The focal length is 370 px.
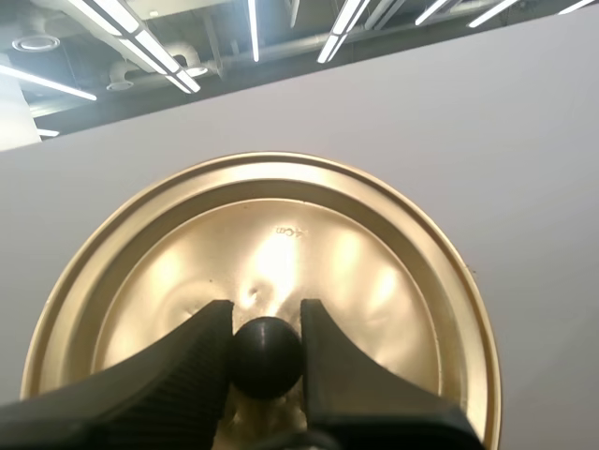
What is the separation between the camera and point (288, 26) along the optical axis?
4.21 m

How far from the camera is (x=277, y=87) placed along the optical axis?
15.94 inches

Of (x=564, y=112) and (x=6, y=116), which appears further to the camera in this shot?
(x=6, y=116)

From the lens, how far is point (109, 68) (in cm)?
390.9

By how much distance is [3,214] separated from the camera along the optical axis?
0.40 meters

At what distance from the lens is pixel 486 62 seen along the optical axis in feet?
1.38

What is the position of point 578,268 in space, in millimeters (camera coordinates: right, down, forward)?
(361, 59, 477)

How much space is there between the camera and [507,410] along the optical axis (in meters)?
0.51

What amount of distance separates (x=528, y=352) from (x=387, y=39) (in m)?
5.02

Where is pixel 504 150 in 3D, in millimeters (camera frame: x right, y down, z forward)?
(241, -90, 440)

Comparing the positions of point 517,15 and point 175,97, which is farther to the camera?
point 517,15

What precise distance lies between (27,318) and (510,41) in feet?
2.13

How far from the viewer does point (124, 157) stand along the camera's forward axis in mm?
403

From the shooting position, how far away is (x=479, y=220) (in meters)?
0.45

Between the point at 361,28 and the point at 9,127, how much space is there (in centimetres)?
417.6

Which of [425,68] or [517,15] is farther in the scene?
[517,15]

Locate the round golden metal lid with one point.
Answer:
[282, 254]

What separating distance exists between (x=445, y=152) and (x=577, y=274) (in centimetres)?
25.1
